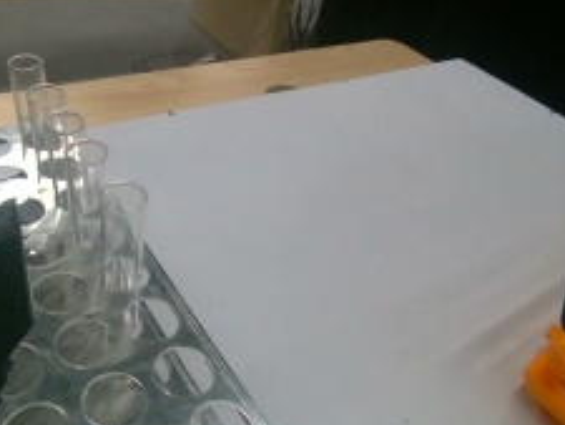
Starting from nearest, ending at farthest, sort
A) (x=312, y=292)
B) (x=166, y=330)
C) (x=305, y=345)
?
(x=166, y=330) < (x=305, y=345) < (x=312, y=292)

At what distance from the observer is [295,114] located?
476 mm

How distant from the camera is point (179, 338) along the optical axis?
18.3cm

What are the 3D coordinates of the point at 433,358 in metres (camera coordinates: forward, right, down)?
(0.301, 0.080, 0.079)

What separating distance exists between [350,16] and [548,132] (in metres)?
1.063

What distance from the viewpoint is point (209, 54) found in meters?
2.147

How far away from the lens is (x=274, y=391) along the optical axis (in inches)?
10.28

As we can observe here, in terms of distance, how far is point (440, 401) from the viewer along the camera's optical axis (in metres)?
0.280

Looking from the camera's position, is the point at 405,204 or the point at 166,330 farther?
the point at 405,204

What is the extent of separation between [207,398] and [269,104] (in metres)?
0.350

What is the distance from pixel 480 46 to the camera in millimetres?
1347

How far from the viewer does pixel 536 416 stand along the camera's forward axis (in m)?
0.287

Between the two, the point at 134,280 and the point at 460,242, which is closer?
the point at 134,280

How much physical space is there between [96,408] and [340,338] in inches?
6.44

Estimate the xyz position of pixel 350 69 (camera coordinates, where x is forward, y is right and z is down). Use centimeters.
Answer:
(62.4, 7.5, -16.2)

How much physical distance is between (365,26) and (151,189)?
1.305 metres

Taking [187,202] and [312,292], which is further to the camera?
[187,202]

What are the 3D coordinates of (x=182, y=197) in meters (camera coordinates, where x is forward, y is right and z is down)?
(0.356, -0.067, -0.010)

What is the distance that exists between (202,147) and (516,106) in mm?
362

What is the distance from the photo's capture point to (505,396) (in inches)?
11.53

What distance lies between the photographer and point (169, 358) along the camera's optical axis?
0.578 ft

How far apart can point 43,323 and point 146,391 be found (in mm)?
42

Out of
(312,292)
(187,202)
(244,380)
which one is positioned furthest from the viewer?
(187,202)
